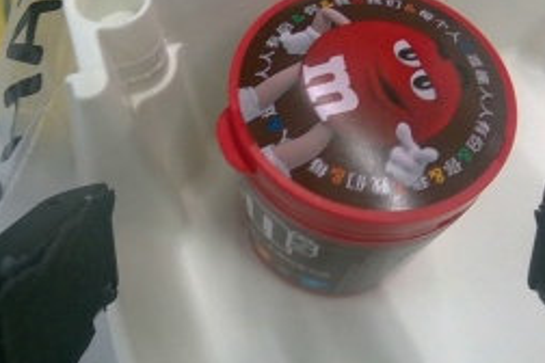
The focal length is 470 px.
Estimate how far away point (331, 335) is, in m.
0.151
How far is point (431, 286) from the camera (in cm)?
16.0
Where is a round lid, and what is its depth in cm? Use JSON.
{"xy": [368, 122], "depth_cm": 9.7}
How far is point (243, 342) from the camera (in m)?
0.149
